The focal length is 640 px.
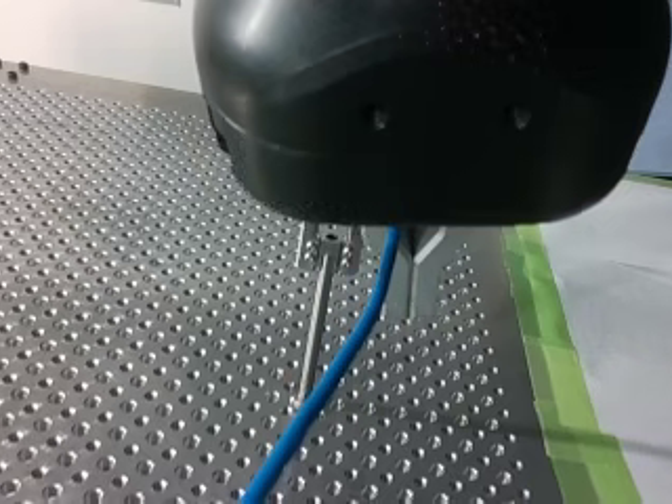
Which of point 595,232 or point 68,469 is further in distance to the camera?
point 595,232

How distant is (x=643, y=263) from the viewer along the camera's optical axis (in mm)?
618

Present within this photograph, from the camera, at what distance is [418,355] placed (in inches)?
17.43

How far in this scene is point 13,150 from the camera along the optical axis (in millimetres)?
594

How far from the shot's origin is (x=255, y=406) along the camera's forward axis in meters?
0.387

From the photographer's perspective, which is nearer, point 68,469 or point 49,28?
point 68,469

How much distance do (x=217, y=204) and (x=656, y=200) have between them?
1.675 feet

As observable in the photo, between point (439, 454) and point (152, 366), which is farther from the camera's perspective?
point (152, 366)

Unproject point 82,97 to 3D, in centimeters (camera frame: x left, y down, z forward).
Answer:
(27.1, -16.6, 70.6)

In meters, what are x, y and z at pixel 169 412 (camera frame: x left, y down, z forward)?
(0.097, 0.094, 0.375)

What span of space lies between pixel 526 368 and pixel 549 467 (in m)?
0.085

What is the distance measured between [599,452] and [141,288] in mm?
327

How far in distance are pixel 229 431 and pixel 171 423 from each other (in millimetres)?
34

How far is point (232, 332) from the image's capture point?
1.429ft

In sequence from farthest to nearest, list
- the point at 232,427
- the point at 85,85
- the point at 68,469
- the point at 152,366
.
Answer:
the point at 85,85, the point at 152,366, the point at 232,427, the point at 68,469

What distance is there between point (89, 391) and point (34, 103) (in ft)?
1.357

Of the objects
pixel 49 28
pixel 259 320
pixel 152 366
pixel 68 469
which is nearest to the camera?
pixel 68 469

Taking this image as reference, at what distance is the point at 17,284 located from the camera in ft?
1.459

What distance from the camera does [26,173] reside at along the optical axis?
1.852 feet

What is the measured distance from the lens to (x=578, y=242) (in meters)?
0.624

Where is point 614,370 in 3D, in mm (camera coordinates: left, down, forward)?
(-207, 88, 467)

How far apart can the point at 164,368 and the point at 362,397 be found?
12.5 cm

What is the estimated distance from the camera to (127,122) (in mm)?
675
